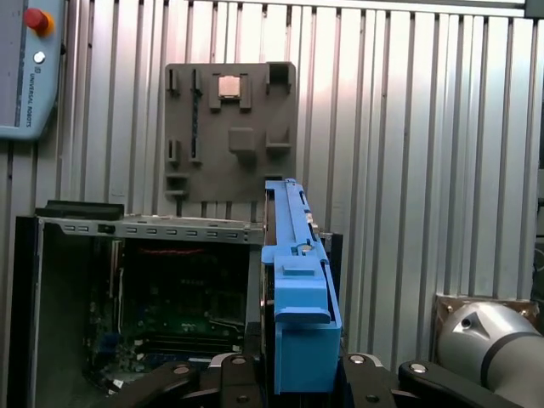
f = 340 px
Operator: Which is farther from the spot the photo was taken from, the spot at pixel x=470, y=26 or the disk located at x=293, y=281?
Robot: The more distant is the spot at pixel x=470, y=26.
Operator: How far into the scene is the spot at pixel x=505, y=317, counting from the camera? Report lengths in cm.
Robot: About 48.6 cm from the camera.
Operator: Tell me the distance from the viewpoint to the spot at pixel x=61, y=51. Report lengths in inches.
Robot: Its depth is about 20.4 in.
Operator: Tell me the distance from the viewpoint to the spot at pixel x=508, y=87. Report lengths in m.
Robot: The camera is 0.543 m from the spot at pixel x=508, y=87.
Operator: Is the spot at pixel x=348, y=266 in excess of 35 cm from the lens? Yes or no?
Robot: yes
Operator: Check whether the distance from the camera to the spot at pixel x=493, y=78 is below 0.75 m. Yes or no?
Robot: yes
